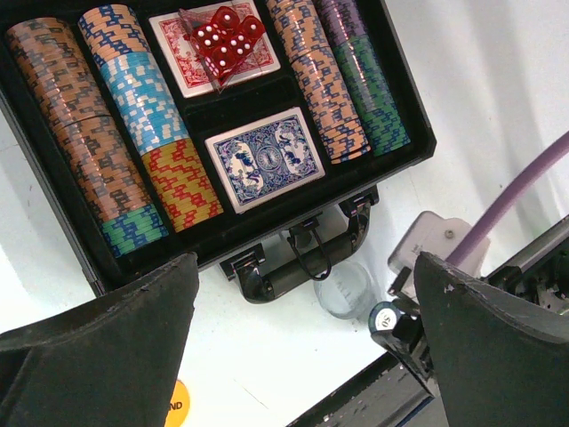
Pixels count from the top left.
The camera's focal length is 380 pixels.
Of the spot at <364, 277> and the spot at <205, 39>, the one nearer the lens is the spot at <205, 39>.
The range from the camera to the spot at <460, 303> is 10.0 centimetres.
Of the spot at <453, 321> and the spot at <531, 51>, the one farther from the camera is the spot at <531, 51>.
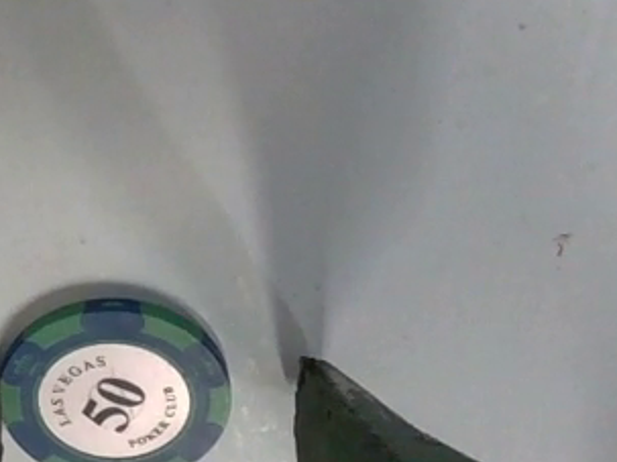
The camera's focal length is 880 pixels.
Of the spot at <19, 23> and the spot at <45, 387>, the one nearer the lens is the spot at <19, 23>.
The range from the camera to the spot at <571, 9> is 12.5 centimetres.
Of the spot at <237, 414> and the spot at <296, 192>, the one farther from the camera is the spot at <237, 414>.
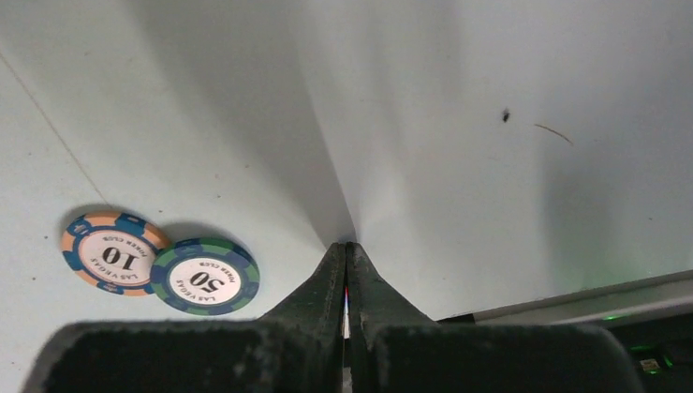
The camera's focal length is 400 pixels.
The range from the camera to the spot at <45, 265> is 15.2 centimetres.
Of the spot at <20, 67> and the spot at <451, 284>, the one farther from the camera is the spot at <451, 284>.
